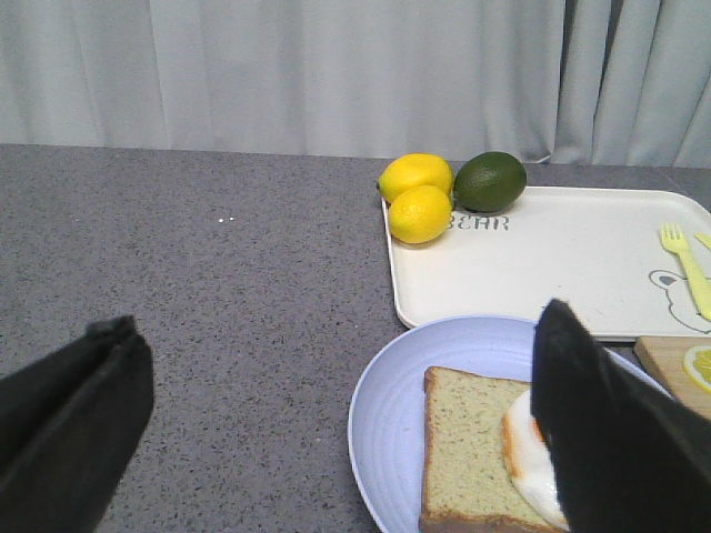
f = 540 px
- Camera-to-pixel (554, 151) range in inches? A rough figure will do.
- Its depth is about 30 inches.
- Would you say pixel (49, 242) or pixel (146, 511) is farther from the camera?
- My answer is pixel (49, 242).
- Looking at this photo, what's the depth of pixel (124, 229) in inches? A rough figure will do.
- Looks like 22 inches.
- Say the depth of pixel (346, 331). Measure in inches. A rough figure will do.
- Approximately 18 inches.
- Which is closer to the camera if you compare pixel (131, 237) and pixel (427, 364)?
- I'd say pixel (427, 364).
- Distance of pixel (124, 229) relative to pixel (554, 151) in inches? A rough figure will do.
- Straight line: 22 inches.
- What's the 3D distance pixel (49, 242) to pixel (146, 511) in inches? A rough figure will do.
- I'd say 13 inches.
